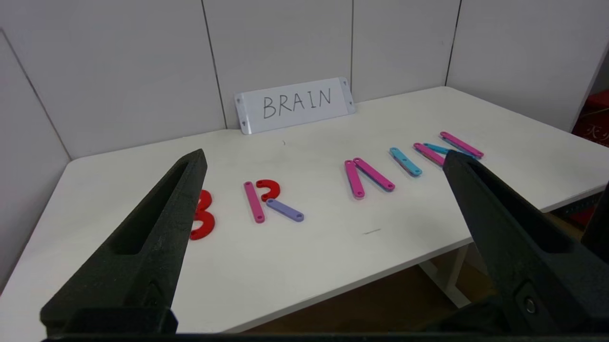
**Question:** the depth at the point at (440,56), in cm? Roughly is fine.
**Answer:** 100 cm

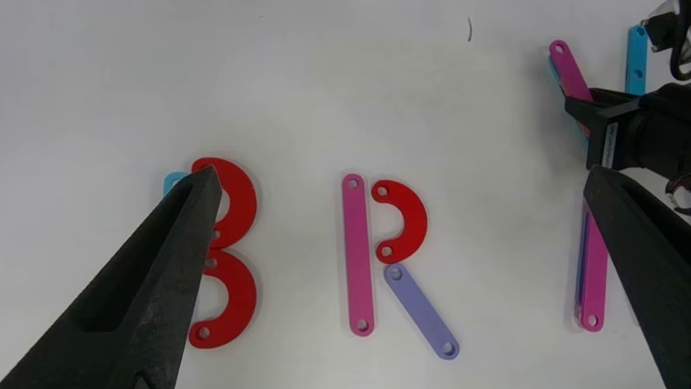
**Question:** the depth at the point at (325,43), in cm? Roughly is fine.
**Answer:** 43 cm

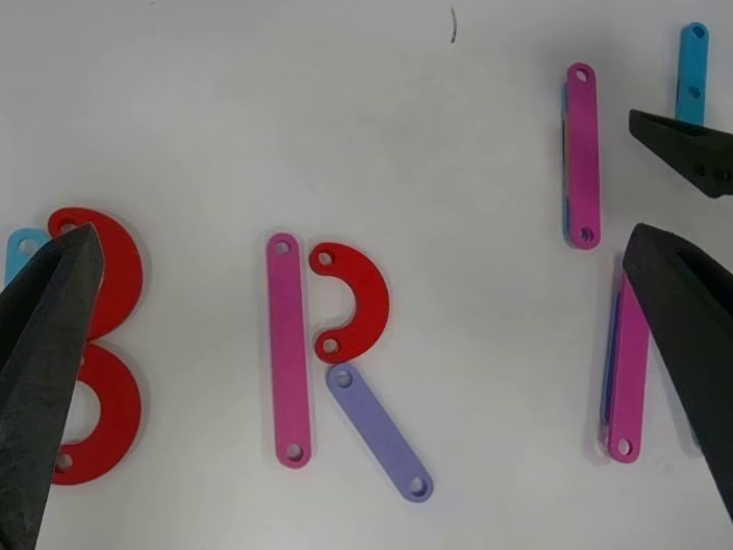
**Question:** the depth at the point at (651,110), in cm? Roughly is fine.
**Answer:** 48 cm

